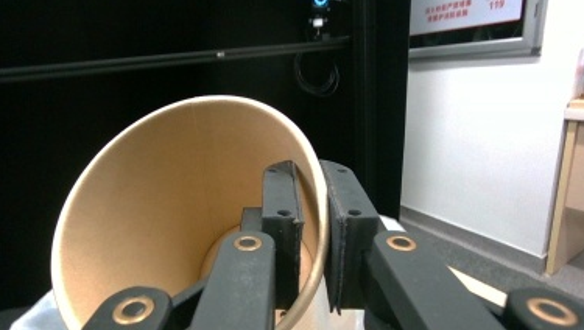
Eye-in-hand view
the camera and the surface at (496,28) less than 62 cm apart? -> no
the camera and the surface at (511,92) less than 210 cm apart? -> yes
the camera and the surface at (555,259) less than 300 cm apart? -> yes
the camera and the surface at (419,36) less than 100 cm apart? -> no
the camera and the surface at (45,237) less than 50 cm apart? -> no
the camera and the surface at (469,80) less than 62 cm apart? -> no
